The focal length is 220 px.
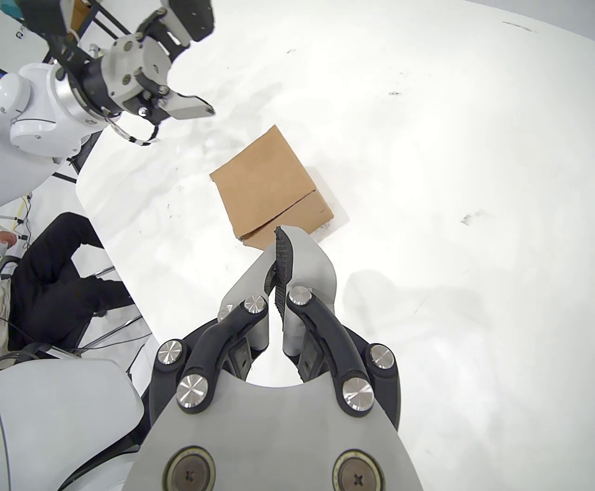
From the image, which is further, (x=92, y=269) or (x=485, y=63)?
(x=92, y=269)

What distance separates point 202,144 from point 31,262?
3.267 ft

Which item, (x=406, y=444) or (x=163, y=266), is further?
(x=163, y=266)

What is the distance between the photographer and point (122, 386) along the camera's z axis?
0.380 meters

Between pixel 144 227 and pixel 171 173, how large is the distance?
0.348 feet

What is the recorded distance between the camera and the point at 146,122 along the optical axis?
1.475 ft

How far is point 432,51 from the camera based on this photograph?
0.228 meters

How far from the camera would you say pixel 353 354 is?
65mm

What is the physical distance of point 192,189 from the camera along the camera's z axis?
0.359 meters

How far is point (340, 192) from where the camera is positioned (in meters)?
0.251

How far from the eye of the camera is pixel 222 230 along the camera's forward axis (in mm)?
316

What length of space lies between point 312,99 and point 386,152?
129 millimetres

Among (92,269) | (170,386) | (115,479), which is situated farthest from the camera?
(92,269)

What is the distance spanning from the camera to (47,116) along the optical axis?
23.5cm

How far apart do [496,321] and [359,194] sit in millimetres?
168

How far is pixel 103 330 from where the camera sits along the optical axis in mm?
1081

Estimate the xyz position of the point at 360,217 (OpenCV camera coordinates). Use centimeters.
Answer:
(8.7, -2.5, 23.7)

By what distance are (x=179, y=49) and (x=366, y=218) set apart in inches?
11.06

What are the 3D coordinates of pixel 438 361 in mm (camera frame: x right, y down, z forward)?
(141, 105, 185)

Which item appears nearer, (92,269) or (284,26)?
(284,26)

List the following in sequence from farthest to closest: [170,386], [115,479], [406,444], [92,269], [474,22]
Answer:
1. [92,269]
2. [115,479]
3. [474,22]
4. [406,444]
5. [170,386]

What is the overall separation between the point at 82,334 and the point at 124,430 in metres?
0.725

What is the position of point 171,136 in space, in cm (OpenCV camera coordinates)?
(-19.6, -19.4, 40.7)
